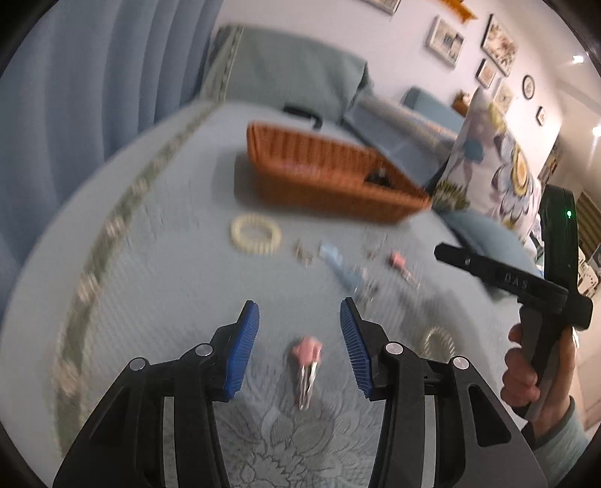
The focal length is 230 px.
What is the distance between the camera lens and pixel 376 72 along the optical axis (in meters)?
1.053

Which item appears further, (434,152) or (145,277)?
(434,152)

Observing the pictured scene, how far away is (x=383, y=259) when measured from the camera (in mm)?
281

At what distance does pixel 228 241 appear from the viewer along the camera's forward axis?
22.8 centimetres

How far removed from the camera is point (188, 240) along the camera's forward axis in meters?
0.213

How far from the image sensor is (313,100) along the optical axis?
981 millimetres

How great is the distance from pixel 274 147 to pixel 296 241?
0.678 ft

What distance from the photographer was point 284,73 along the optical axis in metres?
0.884

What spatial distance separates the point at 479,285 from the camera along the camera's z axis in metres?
0.334

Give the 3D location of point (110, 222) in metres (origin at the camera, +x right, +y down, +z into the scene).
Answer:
(-0.216, -0.029, 0.196)

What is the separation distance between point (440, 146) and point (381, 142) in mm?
266

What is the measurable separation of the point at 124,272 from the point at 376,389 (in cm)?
21.2

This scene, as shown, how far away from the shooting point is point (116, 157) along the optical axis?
1.028ft

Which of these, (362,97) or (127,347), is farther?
(362,97)

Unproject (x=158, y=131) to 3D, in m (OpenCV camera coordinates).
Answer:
(-0.341, -0.281, 0.427)

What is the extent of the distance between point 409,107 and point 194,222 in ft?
4.988

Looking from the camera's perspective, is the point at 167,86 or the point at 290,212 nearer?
the point at 290,212

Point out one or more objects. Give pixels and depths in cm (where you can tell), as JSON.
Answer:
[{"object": "pale blue clip", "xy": [340, 266], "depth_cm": 24.8}, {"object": "blue-grey quilted bedspread", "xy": [157, 319], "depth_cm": 14.7}, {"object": "pink star hair clip", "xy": [305, 365], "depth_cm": 15.7}, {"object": "cream bead bracelet", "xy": [255, 233]}]
